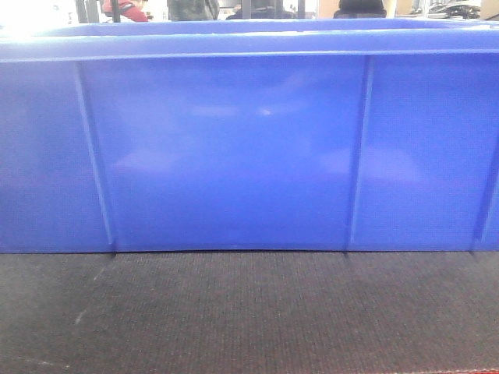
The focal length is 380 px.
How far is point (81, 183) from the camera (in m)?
0.300
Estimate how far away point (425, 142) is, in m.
0.280
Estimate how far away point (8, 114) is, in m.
0.278
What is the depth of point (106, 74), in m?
0.263
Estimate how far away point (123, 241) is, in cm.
31.9
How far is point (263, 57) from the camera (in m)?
0.255
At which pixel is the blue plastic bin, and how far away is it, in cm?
(309, 134), 27.4 cm
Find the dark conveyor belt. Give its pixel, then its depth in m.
(366, 310), 0.257 m
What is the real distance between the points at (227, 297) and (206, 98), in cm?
14.1
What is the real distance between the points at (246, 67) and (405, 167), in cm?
14.0
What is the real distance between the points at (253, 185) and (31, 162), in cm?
17.0
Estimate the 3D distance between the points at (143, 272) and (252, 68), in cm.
17.6
